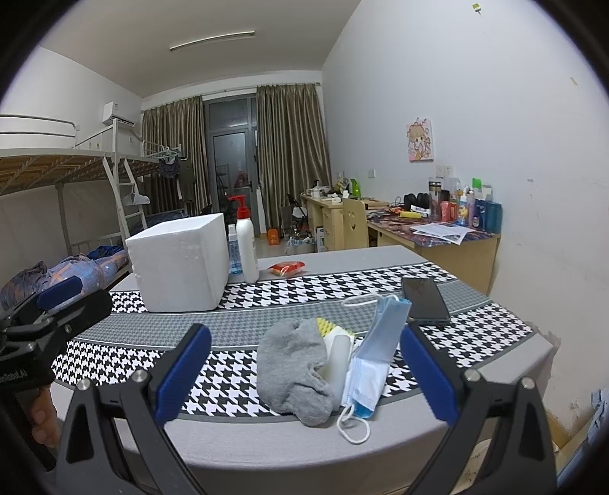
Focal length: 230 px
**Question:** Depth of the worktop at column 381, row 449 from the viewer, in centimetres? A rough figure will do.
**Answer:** The worktop at column 381, row 449 sits about 15 cm away.

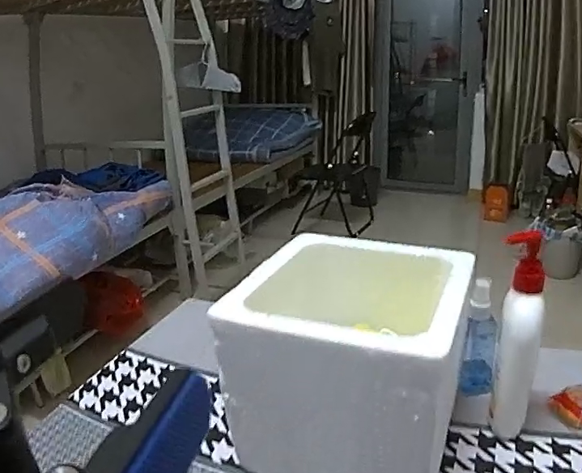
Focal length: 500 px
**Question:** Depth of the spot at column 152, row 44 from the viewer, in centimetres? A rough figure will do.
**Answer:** The spot at column 152, row 44 sits about 325 cm away.

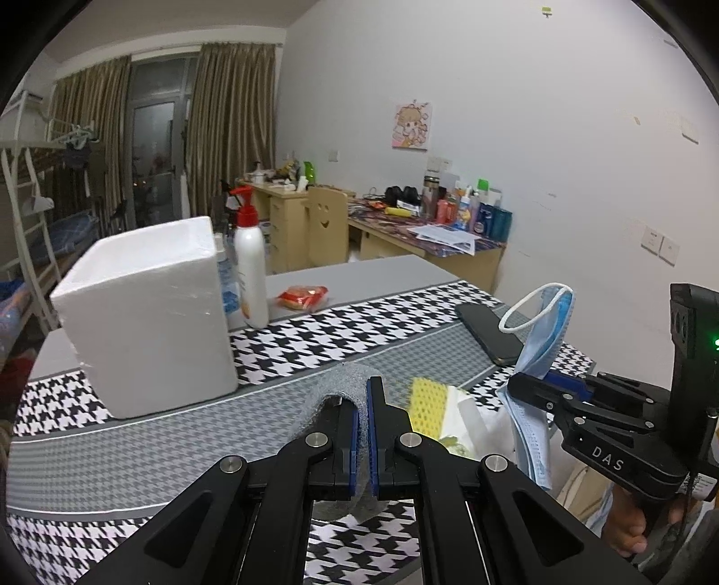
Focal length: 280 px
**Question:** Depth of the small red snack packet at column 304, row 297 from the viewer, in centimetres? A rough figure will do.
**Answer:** The small red snack packet at column 304, row 297 sits about 44 cm away.

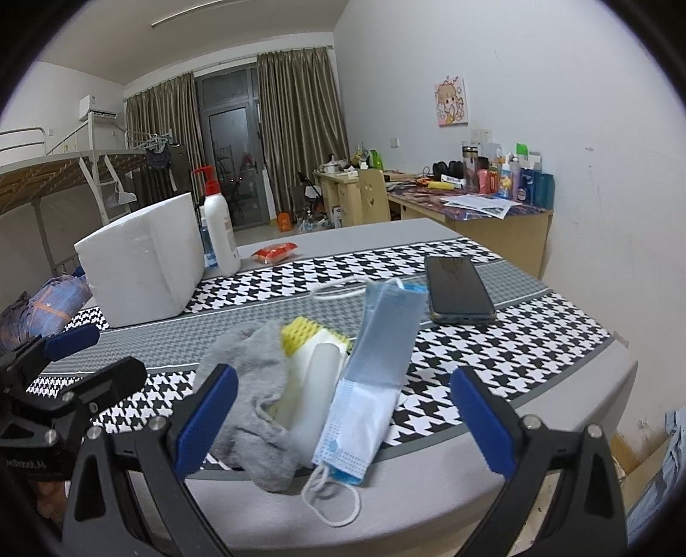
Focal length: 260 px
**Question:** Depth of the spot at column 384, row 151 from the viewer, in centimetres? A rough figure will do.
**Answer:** The spot at column 384, row 151 sits about 232 cm away.

